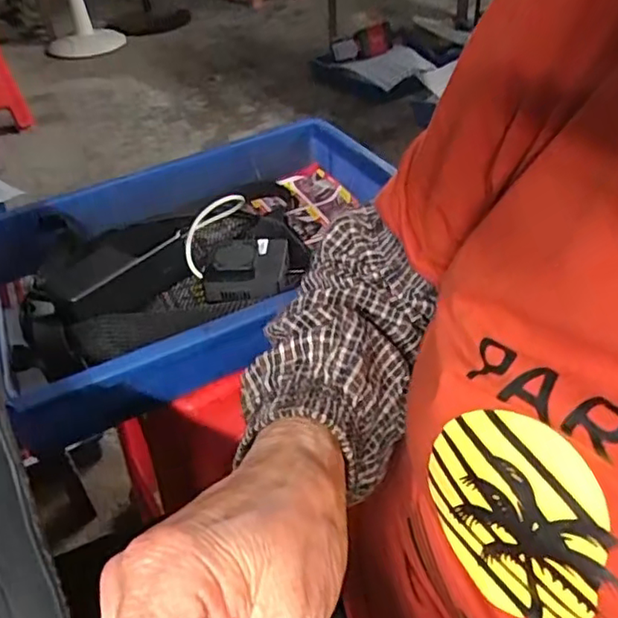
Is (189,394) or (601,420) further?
(189,394)

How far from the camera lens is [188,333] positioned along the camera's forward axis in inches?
17.77

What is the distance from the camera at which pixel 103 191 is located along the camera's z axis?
639 mm

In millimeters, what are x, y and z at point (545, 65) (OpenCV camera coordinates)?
(86, -89, 218)

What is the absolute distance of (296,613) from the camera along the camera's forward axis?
17.4 centimetres

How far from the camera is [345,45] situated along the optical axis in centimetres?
241.6

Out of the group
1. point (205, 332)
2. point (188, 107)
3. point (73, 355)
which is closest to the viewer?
point (205, 332)

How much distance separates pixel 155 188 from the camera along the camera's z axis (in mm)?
669

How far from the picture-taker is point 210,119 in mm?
2496

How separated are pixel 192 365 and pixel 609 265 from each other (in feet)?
1.12

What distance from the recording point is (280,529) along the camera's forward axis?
18.4 centimetres

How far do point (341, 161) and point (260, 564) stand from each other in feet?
2.04

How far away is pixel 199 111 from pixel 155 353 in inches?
86.85

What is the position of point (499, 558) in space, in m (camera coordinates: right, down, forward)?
(0.072, 0.095, 0.227)

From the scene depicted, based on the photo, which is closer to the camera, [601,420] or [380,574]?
[601,420]

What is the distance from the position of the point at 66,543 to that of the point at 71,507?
5.7cm

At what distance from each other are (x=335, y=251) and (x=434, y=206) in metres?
0.10

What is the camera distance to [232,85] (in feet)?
8.78

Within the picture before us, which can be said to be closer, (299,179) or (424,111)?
(299,179)

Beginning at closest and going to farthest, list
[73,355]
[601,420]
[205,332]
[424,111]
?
[601,420] < [205,332] < [73,355] < [424,111]

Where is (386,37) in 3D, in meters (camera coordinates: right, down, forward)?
(0.310, -1.093, 2.402)

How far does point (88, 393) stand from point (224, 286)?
0.17 metres

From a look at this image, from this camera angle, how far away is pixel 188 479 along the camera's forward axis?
0.96 metres
